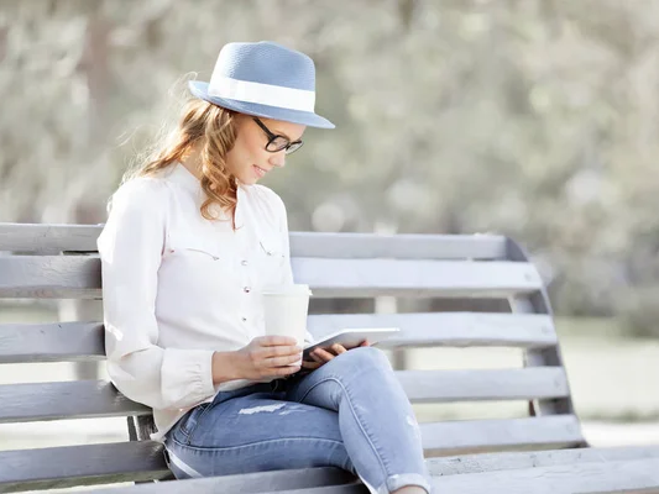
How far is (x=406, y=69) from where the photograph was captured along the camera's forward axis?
21187mm

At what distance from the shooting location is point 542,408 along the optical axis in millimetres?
8585

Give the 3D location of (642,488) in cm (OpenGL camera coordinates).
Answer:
(81, -62, -676)

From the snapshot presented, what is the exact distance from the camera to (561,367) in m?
8.56

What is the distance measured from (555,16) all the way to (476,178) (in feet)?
13.8

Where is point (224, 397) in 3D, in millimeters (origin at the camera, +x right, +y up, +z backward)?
(-259, -370, -6442)

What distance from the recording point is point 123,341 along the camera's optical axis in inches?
239

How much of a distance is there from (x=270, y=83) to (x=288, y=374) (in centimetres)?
72

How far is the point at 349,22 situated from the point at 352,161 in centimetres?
326

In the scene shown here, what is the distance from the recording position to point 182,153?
21.9 ft

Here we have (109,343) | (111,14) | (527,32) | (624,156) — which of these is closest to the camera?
(109,343)

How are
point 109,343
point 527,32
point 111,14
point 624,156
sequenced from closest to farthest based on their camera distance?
point 109,343 → point 111,14 → point 527,32 → point 624,156

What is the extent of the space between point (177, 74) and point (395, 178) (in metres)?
6.51

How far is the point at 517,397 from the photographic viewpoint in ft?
27.4

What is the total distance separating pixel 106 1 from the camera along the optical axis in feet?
59.0

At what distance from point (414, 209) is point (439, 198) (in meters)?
0.76

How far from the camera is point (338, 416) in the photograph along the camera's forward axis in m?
6.18

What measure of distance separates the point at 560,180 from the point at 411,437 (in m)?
25.7

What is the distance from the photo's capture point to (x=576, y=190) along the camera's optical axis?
32.7 meters

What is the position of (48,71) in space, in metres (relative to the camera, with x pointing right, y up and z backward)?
(-2.05, 1.29, -19.11)

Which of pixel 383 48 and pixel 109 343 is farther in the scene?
pixel 383 48

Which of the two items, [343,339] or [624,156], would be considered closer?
[343,339]

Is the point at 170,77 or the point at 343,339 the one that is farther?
the point at 170,77
